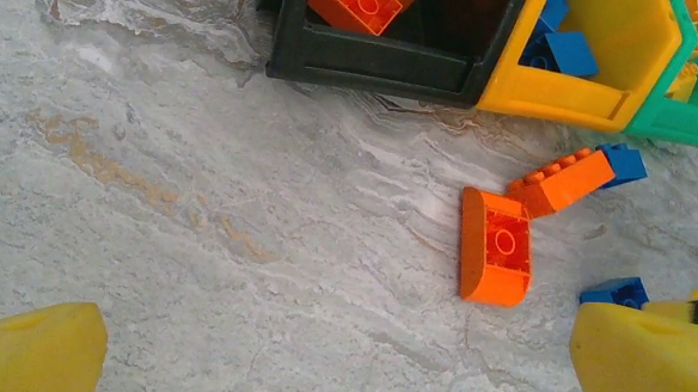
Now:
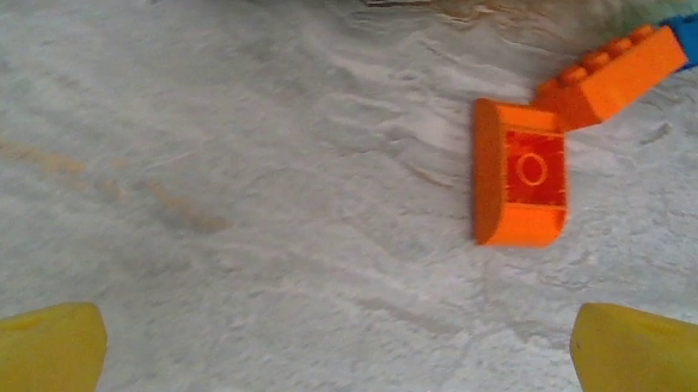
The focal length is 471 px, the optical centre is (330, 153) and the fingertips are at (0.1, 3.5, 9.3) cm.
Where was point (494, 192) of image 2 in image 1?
[476, 258]
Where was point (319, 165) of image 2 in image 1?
[347, 222]
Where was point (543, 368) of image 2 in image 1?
out of view
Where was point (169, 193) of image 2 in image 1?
[236, 227]
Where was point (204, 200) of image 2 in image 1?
[262, 236]
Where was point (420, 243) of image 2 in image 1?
[418, 293]
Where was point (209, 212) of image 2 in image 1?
[264, 246]
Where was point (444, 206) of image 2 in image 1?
[437, 266]
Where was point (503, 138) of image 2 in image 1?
[485, 216]
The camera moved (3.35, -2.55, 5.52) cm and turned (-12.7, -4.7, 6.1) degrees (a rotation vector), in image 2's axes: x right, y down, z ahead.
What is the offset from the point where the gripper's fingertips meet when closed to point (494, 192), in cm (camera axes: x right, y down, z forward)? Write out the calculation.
Match in image 1: (476, 258)
Lens distortion: small
Corrected for the turn = (476, 258) rotated by (12.7, 4.7, -6.1) degrees = (521, 135)
Disparity in y = 135 - 192 = -57 px
Pixels from centre = 135 - 153 = -18 px
Depth = (focal length × move down - pixels from centre × move ahead) / disparity = (471 × (-2.55) - (-18) × 5.52) / (-57) = (-1201.05 - (-99.36)) / (-57) = -1101.69 / (-57) = 19.3 cm
Right of the camera = (x - centre x) × depth / focal length = (494 - 330) × 19.3 / 471 = 6.7 cm
Down from the camera = (y - centre y) × depth / focal length = (192 - 153) × 19.3 / 471 = 1.6 cm
Offset = (right, down, depth) - fingertips = (6.7, 1.6, 19.3) - (0.1, 3.5, 9.3) = (6.6, -1.9, 10.0) cm
Would the fingertips close on that exact spot? no
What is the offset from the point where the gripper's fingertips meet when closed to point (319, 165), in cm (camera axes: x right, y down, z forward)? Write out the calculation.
Match in image 1: (347, 222)
Lens distortion: small
Corrected for the turn = (347, 222) rotated by (12.7, 4.7, -6.1) degrees = (387, 113)
Disparity in x = 387 - 319 = 68 px
Pixels from centre = 387 - 330 = 57 px
Depth = (focal length × move right - pixels from centre × move ahead) / disparity = (471 × 3.35 - 57 × 5.52) / 68 = (1577.85 - 314.64) / 68 = 1263.21 / 68 = 18.6 cm
Right of the camera = (x - centre x) × depth / focal length = (319 - 330) × 18.6 / 471 = -0.4 cm
Down from the camera = (y - centre y) × depth / focal length = (165 - 153) × 18.6 / 471 = 0.5 cm
Offset = (right, down, depth) - fingertips = (-0.4, 0.5, 18.6) - (0.1, 3.5, 9.3) = (-0.5, -3.0, 9.3) cm
Would the fingertips close on that exact spot? no
